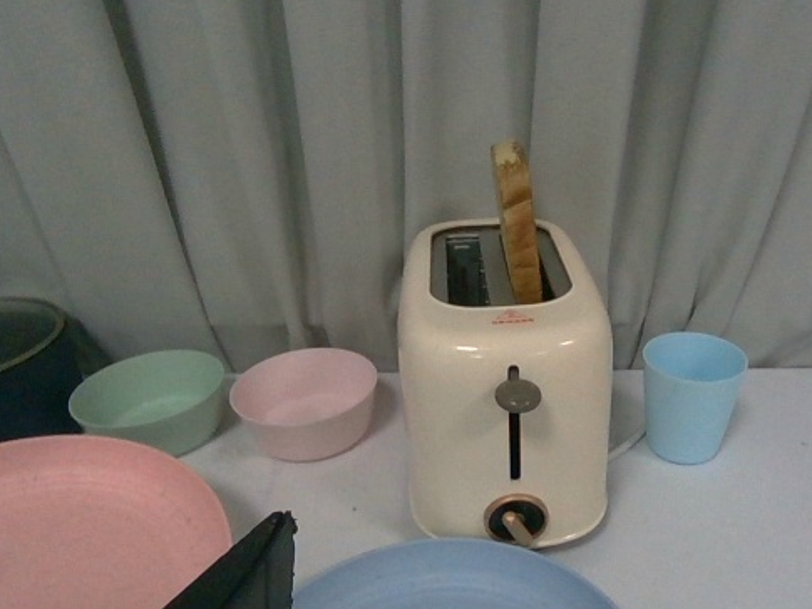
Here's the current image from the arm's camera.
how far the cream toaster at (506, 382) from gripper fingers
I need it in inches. 10.0 inches
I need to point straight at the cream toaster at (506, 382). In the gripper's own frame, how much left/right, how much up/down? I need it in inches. 0.1 inches right; 4.5 inches down
